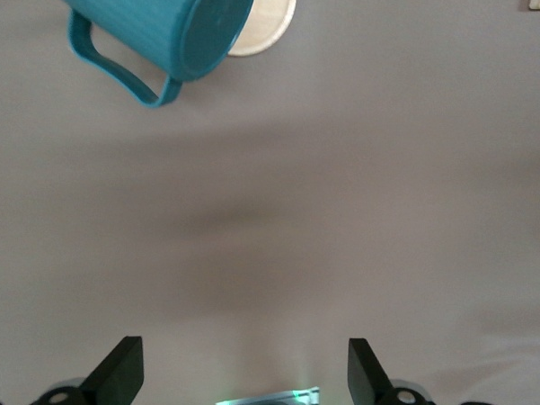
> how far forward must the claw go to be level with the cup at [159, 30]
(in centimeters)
approximately 5.4 cm
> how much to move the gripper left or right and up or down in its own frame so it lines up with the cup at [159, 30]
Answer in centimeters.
5.5 cm left / 16.6 cm up
